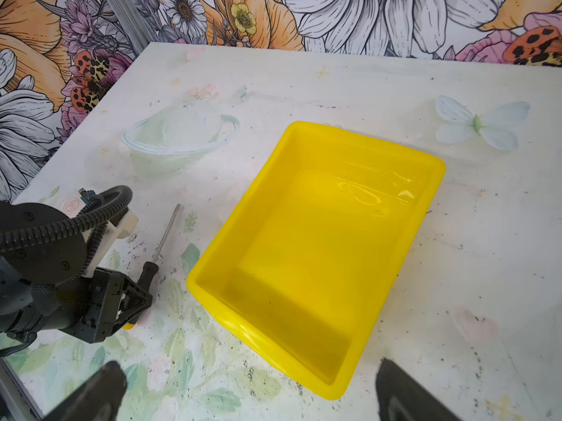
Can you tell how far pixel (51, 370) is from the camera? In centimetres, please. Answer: 31.7 cm
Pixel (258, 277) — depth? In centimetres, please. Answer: 33.0 cm
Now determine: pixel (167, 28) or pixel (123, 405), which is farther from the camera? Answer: pixel (167, 28)
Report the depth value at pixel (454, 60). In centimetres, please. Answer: 46.9 cm
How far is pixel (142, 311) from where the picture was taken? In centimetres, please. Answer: 32.5 cm
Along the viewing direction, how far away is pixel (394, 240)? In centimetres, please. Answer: 32.3 cm
